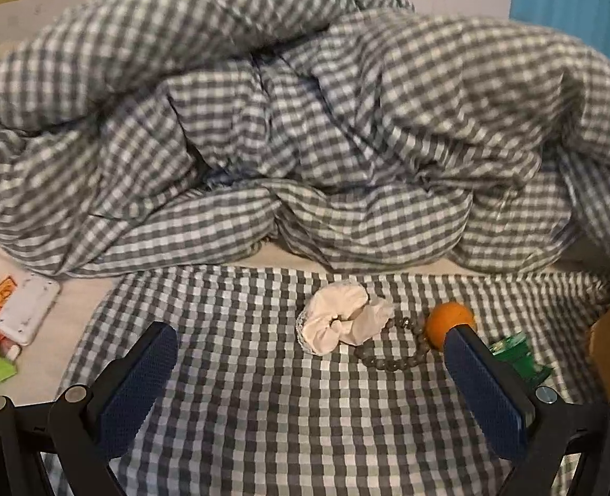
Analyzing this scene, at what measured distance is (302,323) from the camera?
318 mm

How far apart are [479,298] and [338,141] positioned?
25.9 cm

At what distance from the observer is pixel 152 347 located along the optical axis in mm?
86

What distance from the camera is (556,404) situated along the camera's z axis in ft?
0.189

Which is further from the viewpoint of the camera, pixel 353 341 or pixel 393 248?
pixel 393 248

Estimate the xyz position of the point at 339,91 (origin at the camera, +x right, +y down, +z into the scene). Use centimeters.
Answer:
(3.7, -16.8, 32.1)

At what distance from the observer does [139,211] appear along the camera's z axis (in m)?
0.346

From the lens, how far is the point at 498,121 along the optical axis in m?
0.299

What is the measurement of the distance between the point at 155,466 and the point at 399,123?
0.395 m

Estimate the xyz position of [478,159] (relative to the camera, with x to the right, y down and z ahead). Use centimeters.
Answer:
(20.1, -10.0, 32.8)

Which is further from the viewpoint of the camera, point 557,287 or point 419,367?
point 557,287

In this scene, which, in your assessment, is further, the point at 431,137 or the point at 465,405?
the point at 431,137

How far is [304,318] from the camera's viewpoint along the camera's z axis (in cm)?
31.4

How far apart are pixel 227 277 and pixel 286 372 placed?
135 mm

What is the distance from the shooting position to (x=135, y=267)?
0.358 metres

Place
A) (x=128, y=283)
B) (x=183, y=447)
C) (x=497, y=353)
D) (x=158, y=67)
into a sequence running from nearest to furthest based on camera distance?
1. (x=183, y=447)
2. (x=158, y=67)
3. (x=497, y=353)
4. (x=128, y=283)

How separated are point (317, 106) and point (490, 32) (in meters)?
0.215

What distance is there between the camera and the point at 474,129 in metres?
0.308

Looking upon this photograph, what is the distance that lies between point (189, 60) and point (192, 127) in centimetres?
7.7

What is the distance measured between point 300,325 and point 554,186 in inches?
15.41

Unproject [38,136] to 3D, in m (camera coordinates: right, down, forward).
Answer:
(-0.265, -0.106, 0.227)

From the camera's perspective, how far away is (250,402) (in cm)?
27.3

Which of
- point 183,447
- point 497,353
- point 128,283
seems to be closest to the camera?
point 183,447
